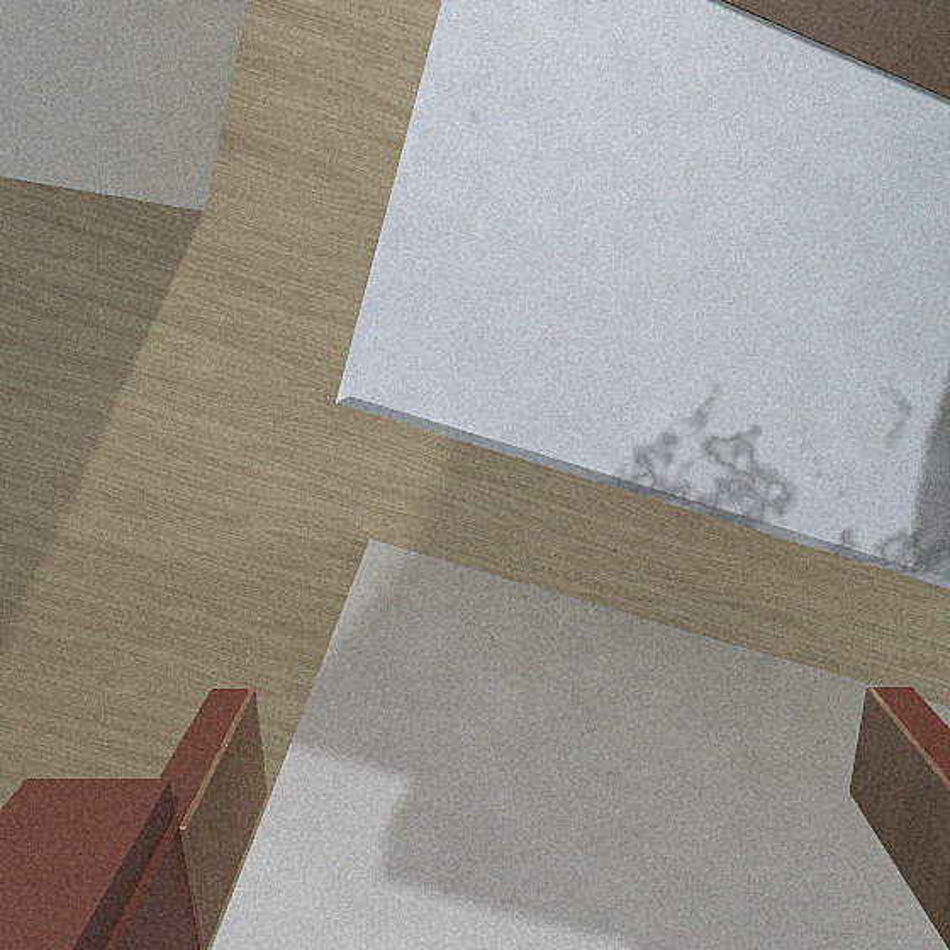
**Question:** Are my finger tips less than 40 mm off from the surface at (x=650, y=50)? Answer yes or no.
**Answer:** No.

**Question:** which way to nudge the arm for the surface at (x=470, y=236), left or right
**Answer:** Left.

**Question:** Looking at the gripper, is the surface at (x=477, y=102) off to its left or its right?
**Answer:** Left.

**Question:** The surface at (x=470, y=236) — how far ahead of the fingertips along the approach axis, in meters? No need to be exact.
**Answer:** Approx. 0.02 m.

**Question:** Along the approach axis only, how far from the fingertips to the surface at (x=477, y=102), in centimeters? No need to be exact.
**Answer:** Approx. 2 cm.

